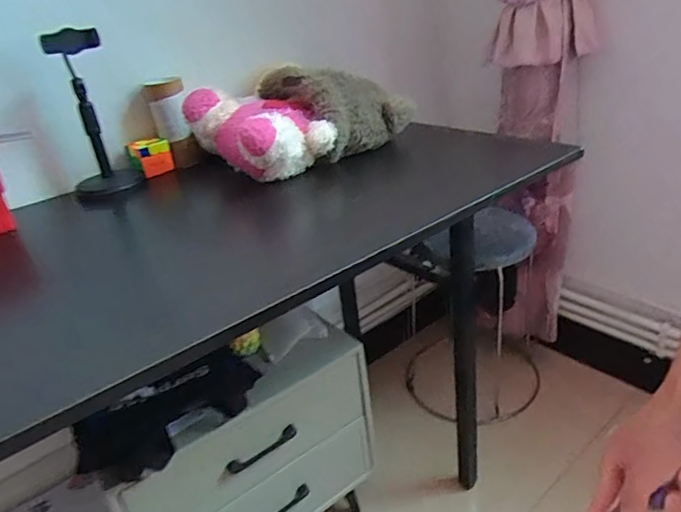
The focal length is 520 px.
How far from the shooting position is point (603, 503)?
1.442 feet

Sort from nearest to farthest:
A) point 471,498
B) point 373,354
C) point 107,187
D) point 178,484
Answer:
1. point 178,484
2. point 107,187
3. point 471,498
4. point 373,354

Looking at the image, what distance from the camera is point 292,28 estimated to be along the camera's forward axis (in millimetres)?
1040

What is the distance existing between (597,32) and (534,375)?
0.834 metres

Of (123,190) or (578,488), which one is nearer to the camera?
(123,190)

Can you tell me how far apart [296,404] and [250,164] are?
410 millimetres

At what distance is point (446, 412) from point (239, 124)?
36.34 inches

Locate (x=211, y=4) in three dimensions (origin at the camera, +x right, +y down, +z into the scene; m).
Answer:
(-0.198, -0.388, 0.803)

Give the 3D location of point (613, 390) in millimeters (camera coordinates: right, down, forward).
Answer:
(698, 344, 1323)

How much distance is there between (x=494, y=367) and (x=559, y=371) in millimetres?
179

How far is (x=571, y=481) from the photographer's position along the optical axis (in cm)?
108.5

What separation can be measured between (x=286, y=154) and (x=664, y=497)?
60.1 centimetres

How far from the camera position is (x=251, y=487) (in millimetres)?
882

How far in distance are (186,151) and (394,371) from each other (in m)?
0.925

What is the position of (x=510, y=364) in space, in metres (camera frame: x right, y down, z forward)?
(0.449, 0.288, 1.373)

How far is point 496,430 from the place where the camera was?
4.229 ft

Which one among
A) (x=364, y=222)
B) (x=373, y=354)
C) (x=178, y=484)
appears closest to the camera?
(x=178, y=484)

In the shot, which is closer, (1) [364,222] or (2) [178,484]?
(2) [178,484]

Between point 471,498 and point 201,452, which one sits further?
point 471,498

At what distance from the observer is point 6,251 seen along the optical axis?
804 mm

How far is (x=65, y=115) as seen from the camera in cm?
98.3

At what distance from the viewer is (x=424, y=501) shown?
3.805 ft

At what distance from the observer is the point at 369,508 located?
1.144 meters
